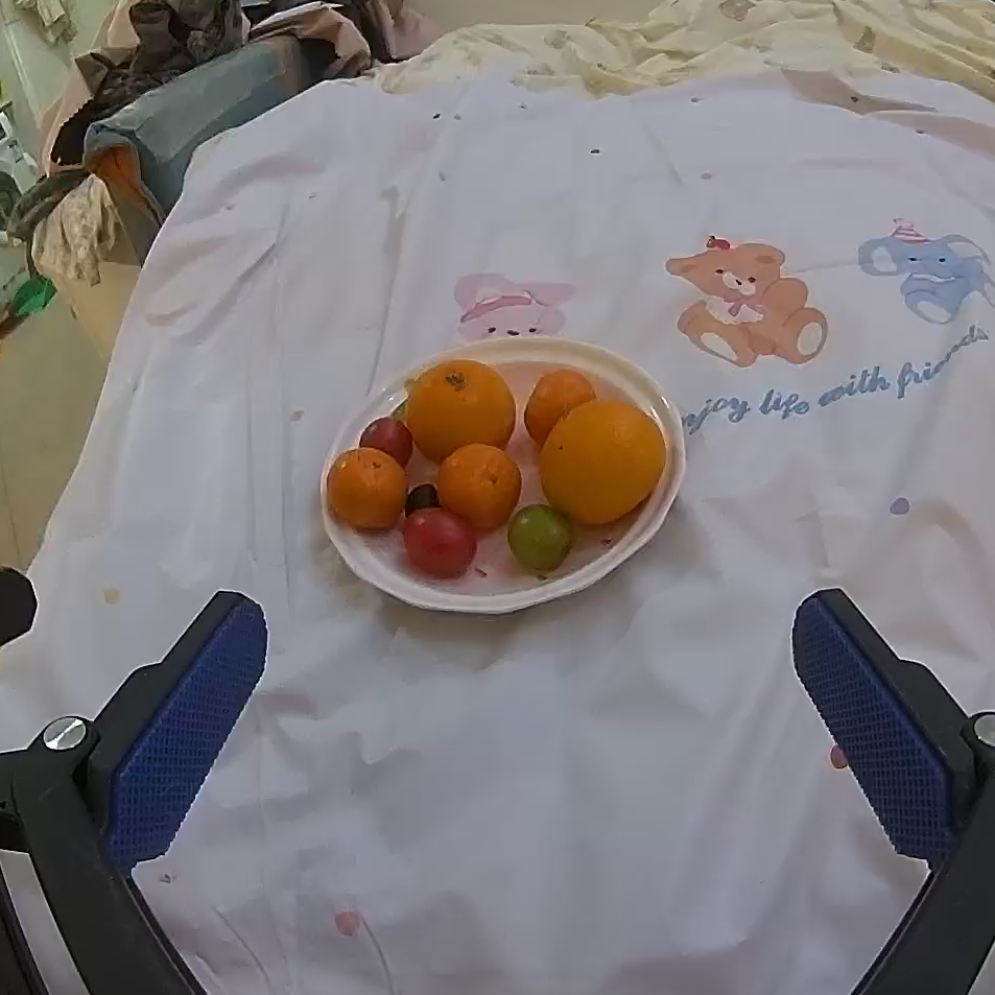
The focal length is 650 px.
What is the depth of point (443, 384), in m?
0.348
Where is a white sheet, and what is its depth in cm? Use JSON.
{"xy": [868, 512], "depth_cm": 29.2}
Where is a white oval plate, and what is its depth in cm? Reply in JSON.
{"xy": [387, 579], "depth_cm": 29.7}
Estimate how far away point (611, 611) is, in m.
0.281
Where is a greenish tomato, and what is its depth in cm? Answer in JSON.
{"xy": [537, 535], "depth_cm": 30.6}
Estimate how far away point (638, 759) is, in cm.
22.3
